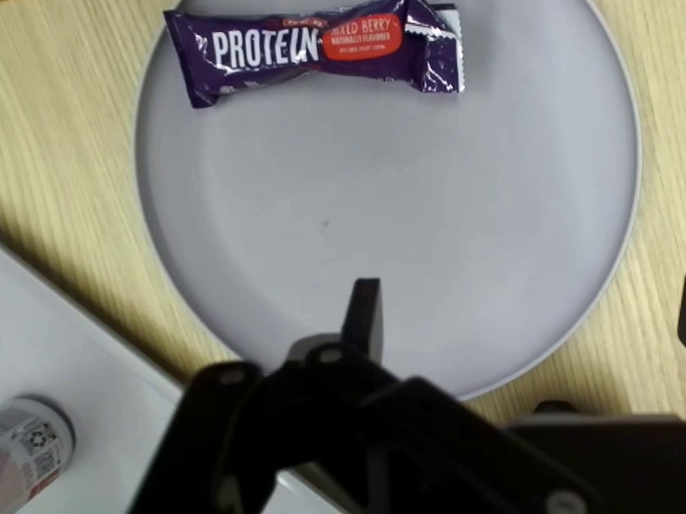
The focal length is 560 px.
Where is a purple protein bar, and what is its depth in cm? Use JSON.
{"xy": [308, 46], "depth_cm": 27.1}
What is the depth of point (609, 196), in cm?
28.9
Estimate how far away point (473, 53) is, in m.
0.286
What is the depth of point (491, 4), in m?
0.281
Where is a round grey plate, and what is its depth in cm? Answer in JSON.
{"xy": [407, 180], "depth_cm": 30.0}
